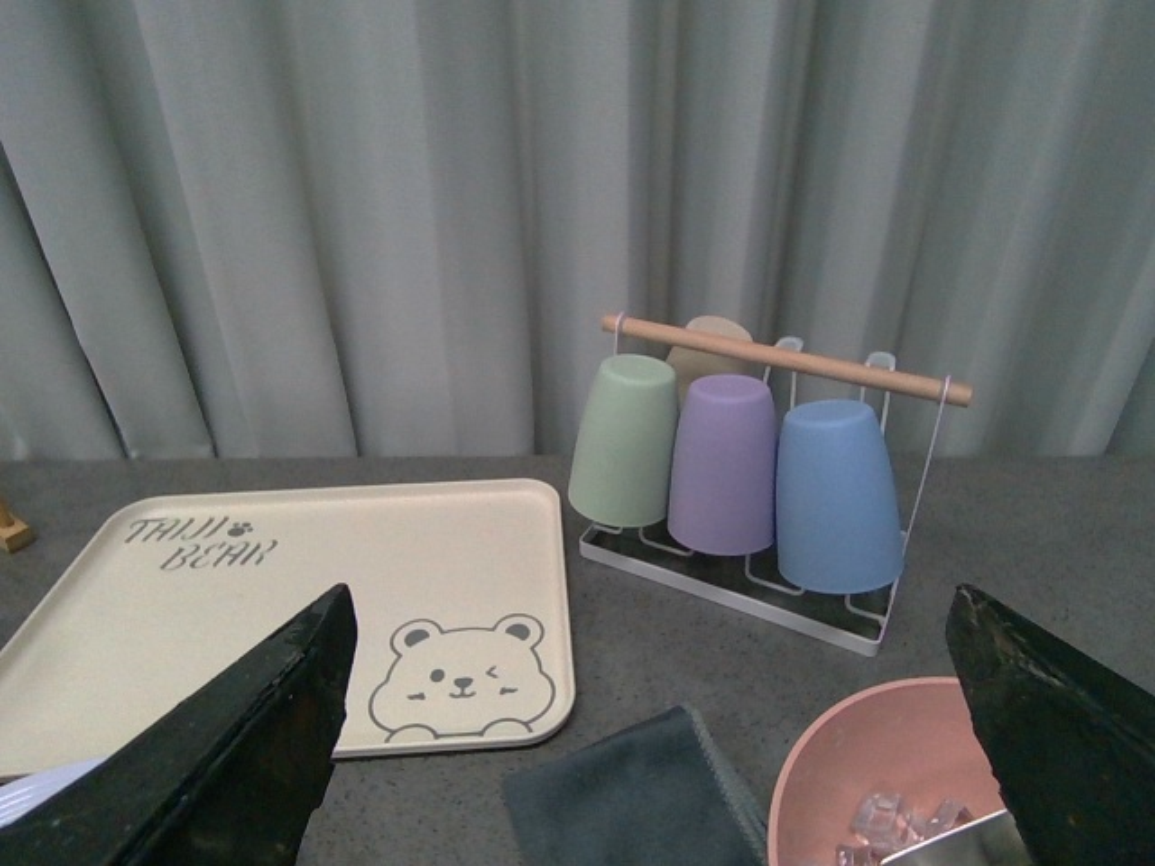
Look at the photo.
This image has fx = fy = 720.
To bring the blue cup seen at (840, 531) horizontally closer to the green cup seen at (623, 451), is moving it rightward in the image the wrong way?
[A] yes
[B] no
Answer: A
Which side of the blue cup seen at (840, 531) do I nudge, left or right, so it ends up farther from the middle of the image?
[A] left
[B] right
Answer: A
